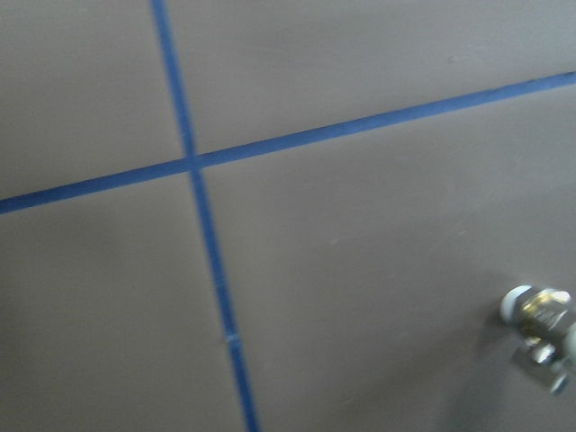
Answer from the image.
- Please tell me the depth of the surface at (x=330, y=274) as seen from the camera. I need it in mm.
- 319 mm.
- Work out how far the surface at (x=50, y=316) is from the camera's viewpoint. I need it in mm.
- 306 mm.
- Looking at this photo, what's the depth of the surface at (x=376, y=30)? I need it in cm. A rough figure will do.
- 31 cm.
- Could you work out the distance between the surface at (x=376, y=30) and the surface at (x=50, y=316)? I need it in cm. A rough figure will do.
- 32 cm.
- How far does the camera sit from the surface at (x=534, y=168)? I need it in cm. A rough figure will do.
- 33 cm.
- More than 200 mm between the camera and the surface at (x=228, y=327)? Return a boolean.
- True
